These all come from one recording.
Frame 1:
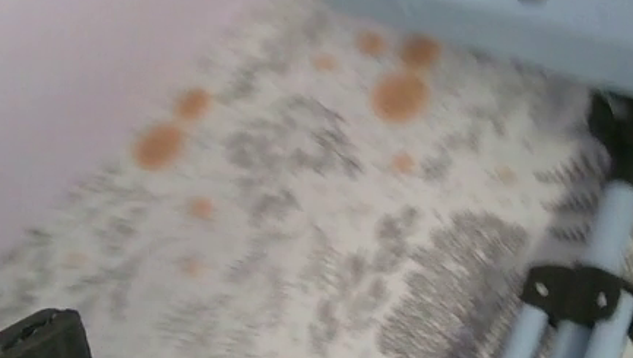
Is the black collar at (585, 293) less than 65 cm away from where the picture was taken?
Yes
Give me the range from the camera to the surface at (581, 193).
36.9 cm
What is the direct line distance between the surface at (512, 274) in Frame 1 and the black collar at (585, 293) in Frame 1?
6.3 cm
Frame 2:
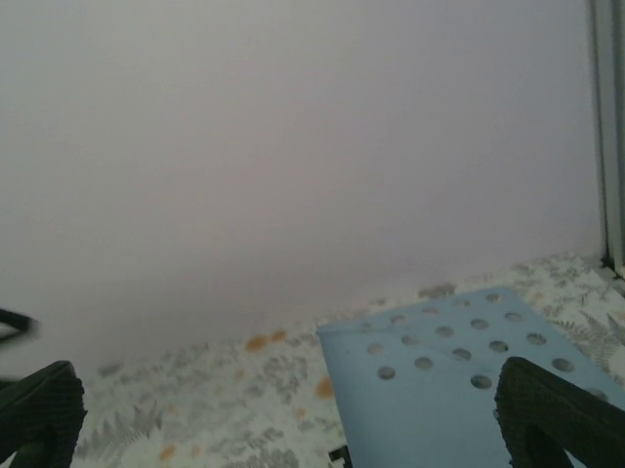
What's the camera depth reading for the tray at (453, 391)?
48.7 cm
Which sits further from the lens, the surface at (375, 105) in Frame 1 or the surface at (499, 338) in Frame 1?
The surface at (375, 105) in Frame 1
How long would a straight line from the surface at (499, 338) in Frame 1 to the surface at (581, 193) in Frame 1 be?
10.0 cm
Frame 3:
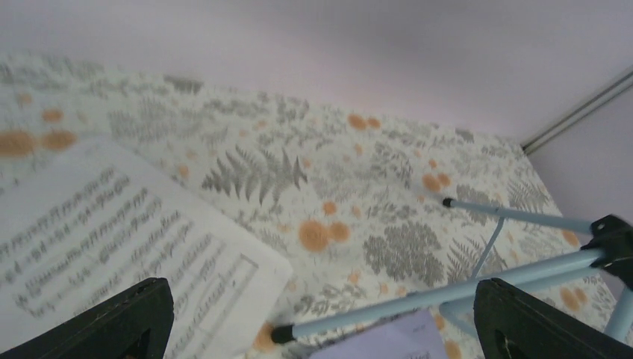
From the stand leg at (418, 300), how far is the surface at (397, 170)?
32.4 cm
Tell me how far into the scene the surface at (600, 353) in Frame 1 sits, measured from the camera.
29.5 cm
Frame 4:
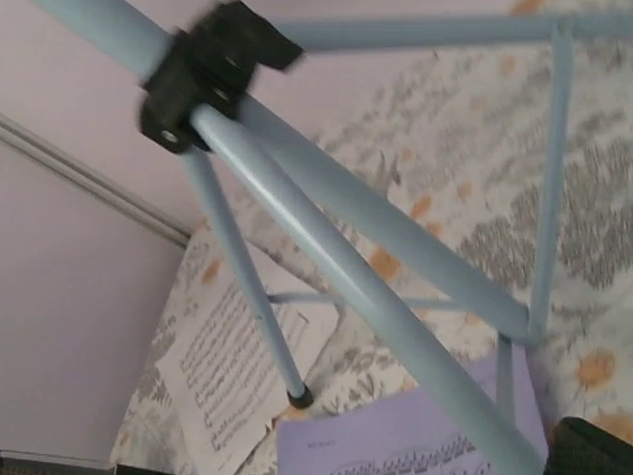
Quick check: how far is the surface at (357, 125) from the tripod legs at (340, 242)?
51.6 cm
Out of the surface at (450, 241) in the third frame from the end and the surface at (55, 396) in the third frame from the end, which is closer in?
The surface at (55, 396) in the third frame from the end
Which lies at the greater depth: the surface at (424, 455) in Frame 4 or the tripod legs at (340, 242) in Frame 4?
The surface at (424, 455) in Frame 4
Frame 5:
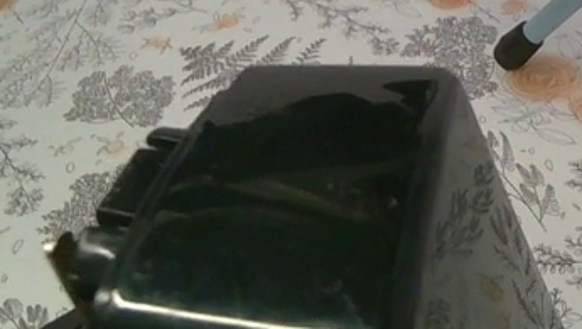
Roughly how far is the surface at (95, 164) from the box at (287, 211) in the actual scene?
35.1 cm
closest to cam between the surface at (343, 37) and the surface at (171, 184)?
The surface at (171, 184)
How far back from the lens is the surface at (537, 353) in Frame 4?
33.5 cm
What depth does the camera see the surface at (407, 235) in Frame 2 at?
63.1 cm
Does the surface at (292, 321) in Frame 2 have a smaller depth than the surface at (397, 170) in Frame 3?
No
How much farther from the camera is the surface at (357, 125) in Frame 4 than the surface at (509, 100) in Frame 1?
25.8 cm
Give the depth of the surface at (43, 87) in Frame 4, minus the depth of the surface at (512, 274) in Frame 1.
39.8 cm
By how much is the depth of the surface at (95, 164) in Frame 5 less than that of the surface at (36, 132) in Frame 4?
43.7 cm
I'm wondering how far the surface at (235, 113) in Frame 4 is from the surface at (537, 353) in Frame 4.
24.0 cm
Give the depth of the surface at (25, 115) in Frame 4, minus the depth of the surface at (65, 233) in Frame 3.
48.3 cm
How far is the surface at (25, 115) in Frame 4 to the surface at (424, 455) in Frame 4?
75.4 cm
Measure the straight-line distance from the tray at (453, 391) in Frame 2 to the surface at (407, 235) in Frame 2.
23.0 cm
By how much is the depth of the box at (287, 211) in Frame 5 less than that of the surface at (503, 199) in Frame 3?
60.6 cm
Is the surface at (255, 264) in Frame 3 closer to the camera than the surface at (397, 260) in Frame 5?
No
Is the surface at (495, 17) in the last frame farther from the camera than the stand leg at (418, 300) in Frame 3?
Yes
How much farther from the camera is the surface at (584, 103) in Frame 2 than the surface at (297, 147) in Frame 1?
9.9 cm
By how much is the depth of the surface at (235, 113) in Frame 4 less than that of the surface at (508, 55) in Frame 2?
33.0 cm
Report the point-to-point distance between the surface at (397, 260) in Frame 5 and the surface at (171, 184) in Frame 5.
2.4 cm
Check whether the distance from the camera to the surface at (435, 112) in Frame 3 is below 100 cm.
Yes
